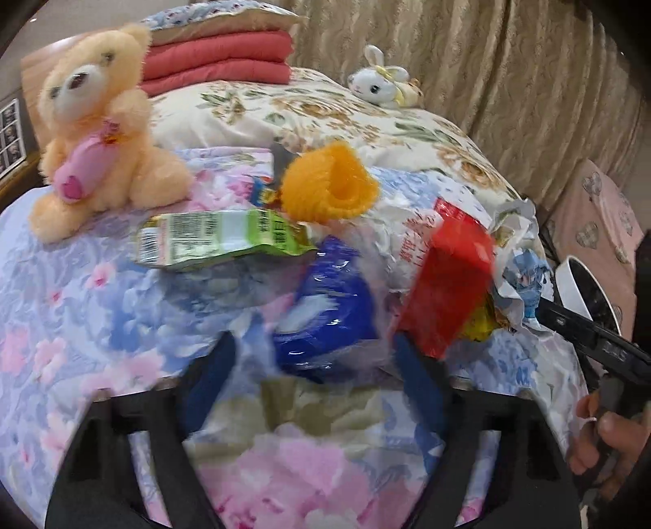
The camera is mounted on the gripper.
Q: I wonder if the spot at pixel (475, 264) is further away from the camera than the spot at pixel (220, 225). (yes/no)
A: no
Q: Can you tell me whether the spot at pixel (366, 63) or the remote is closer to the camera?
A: can't see any remote
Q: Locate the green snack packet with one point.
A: (220, 240)
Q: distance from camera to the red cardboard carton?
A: 0.095 meters
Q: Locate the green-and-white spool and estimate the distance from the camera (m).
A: can't see any green-and-white spool
